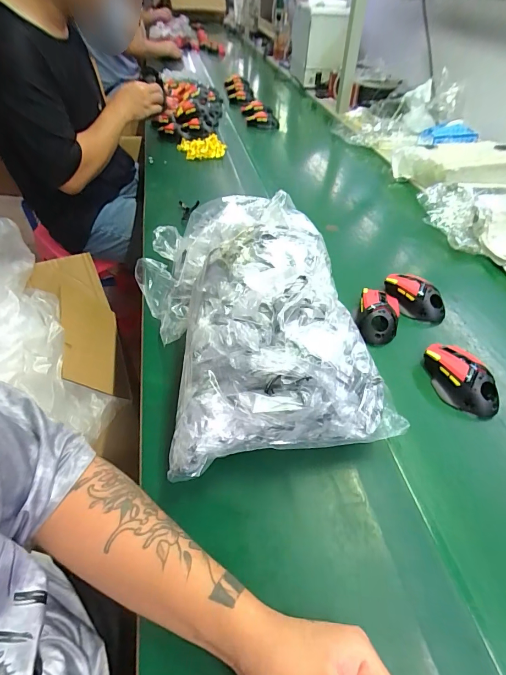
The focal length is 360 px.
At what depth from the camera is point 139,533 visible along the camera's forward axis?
327 mm

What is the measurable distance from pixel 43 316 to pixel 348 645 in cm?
81.4

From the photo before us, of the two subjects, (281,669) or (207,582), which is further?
(207,582)

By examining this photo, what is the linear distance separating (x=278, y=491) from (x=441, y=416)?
9.70 inches

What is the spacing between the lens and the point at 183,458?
14.81 inches

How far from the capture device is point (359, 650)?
0.873 feet

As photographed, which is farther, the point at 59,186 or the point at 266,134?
the point at 266,134

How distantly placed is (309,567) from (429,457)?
8.02 inches

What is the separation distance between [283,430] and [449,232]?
1.888 feet

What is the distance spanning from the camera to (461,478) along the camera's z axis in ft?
1.40

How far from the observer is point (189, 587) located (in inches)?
11.83

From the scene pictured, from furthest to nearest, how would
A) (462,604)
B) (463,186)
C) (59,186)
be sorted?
1. (59,186)
2. (463,186)
3. (462,604)

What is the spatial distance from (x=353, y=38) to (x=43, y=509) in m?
1.35

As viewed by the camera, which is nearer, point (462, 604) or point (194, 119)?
point (462, 604)

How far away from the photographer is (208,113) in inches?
44.83

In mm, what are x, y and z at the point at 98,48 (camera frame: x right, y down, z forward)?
(-663, -1239, 1540)

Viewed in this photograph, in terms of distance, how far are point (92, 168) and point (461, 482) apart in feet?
3.18

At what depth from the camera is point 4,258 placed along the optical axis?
763 mm

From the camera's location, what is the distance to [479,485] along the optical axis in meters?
0.42

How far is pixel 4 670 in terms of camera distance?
0.865 feet

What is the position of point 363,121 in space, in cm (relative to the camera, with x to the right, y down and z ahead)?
(34.1, -66.6, 110.8)

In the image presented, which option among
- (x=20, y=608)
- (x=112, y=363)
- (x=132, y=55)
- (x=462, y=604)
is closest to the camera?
(x=20, y=608)

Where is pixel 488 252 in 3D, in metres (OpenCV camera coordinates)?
(0.452, -0.162, 0.689)
